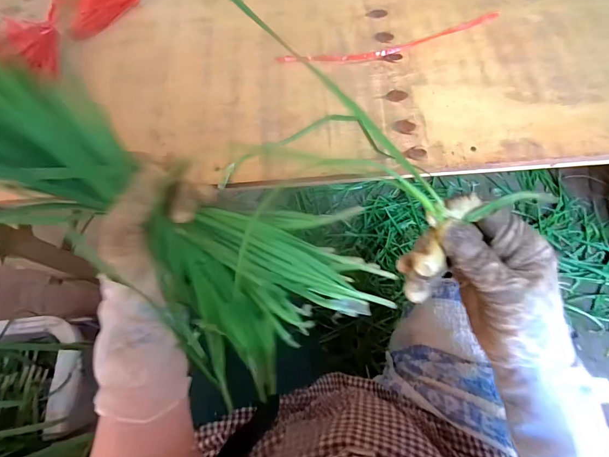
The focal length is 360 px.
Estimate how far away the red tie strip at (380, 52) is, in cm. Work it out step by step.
Endpoints: (282, 62), (497, 17)
True size ≈ 31.0 cm
Apparent size = √((497 - 282)² + (62 - 17)²) = 220 px
Depth = focal length · true size / apparent size = 360 · 31.0 / 220 = 50.7 cm
